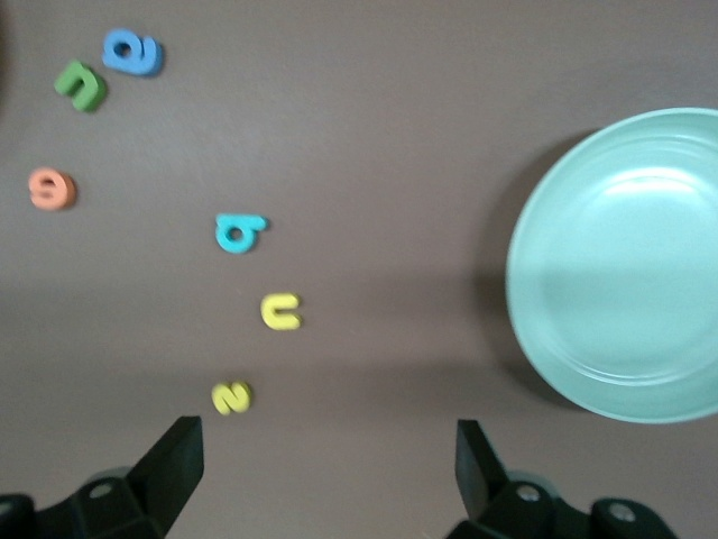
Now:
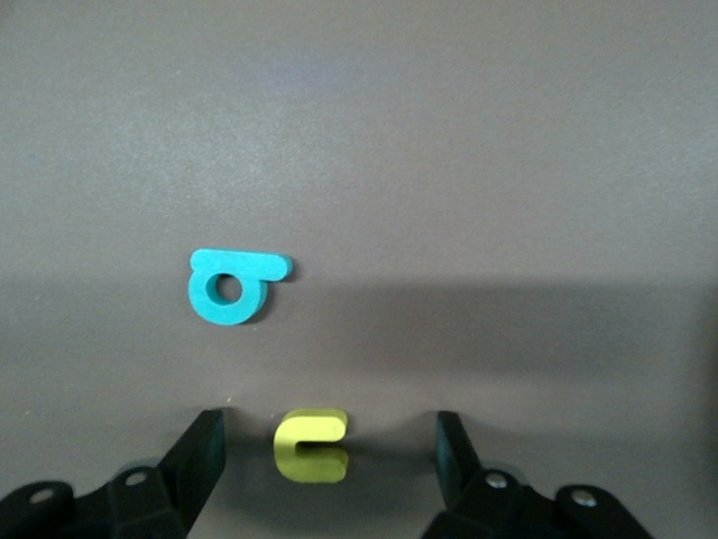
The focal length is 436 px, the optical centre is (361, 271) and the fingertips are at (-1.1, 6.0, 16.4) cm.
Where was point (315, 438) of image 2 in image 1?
[283, 307]
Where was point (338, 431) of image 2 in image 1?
[295, 304]
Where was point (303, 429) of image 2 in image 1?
[276, 303]
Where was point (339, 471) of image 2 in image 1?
[296, 322]
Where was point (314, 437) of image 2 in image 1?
[282, 306]
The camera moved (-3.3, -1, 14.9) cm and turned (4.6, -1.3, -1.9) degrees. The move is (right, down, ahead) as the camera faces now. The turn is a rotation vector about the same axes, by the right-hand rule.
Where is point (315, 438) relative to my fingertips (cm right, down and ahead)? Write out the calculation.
Same point in image 1: (283, 307)
Lens distortion: small
Corrected for the turn = (283, 307) rotated by (-4.6, 1.3, 1.9) degrees = (291, 340)
Parallax in y = 340 − 438 = -98 px
Pixels from centre = 340 − 271 = 69 px
Depth = (focal length × move down − pixels from centre × move ahead) ÷ parallax = (436 × (-1) − 69 × 14.9) ÷ (-98) = (-436 − 1028.1) ÷ (-98) = -1464.1 ÷ (-98) = 14.9 cm
Right of the camera = (x − centre x) × depth ÷ focal length = (315 − 361) × 14.9 ÷ 436 = -1.6 cm
Down from the camera = (y − centre y) × depth ÷ focal length = (438 − 271) × 14.9 ÷ 436 = 5.7 cm
Offset = (right, down, depth) − fingertips = (-1.6, 5.7, 14.9) − (-1.1, 6.0, 16.4) = (-0.5, -0.3, -1.5) cm
Between the fingers? yes
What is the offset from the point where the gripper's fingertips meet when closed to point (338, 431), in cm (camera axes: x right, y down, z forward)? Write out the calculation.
Same point in image 1: (295, 304)
Lens distortion: small
Corrected for the turn = (295, 304) rotated by (-4.6, 1.3, 1.9) degrees = (303, 337)
Parallax in y = 337 − 431 = -94 px
Pixels from centre = 337 − 271 = 66 px
Depth = (focal length × move down − pixels from centre × move ahead) ÷ parallax = (436 × (-1) − 66 × 14.9) ÷ (-94) = (-436 − 983.4) ÷ (-94) = -1419.4 ÷ (-94) = 15.1 cm
Right of the camera = (x − centre x) × depth ÷ focal length = (338 − 361) × 15.1 ÷ 436 = -0.8 cm
Down from the camera = (y − centre y) × depth ÷ focal length = (431 − 271) × 15.1 ÷ 436 = 5.5 cm
Offset = (right, down, depth) − fingertips = (-0.8, 5.5, 15.1) − (-1.1, 6.0, 16.4) = (0.3, -0.5, -1.3) cm
Between the fingers? yes
